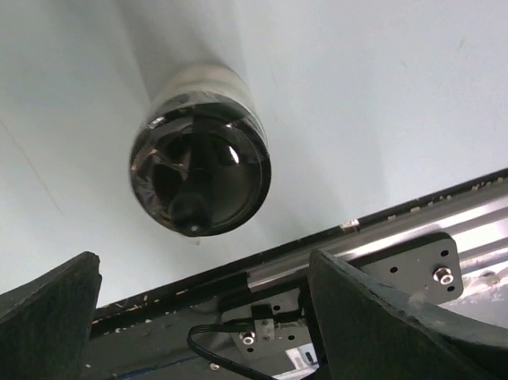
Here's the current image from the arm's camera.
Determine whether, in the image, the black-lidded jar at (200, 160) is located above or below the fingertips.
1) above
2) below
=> 1
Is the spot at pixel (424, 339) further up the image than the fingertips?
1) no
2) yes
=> 1
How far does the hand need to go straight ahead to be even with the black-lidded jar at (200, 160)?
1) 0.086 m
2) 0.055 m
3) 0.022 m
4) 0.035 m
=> 4
